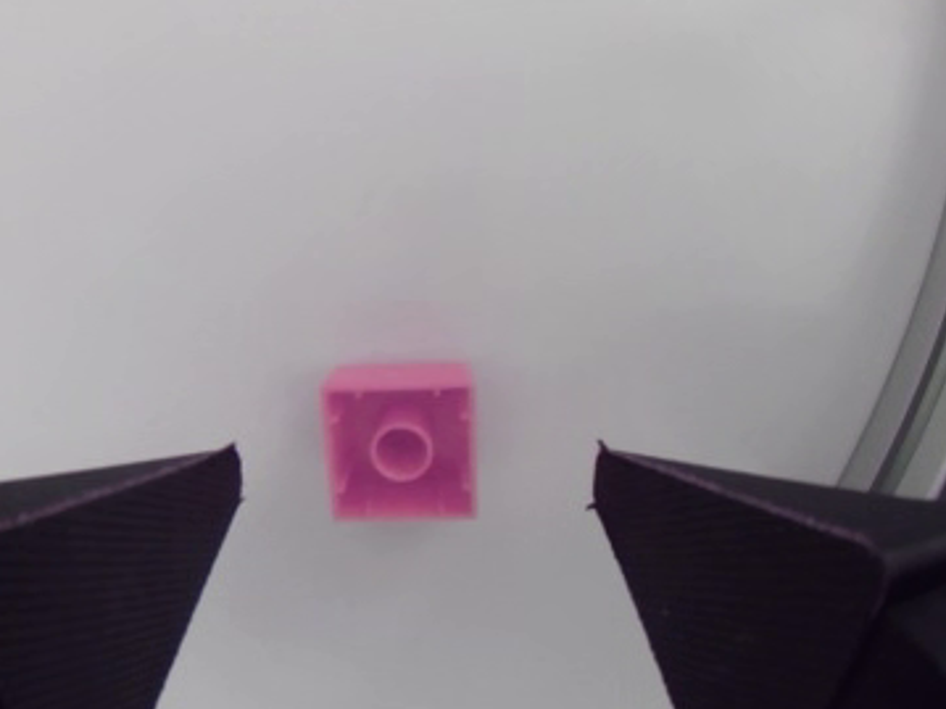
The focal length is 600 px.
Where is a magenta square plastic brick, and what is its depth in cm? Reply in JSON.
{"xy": [396, 404], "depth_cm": 12.7}
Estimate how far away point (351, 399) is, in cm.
12.7
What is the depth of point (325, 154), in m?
0.14
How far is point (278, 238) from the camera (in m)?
0.14
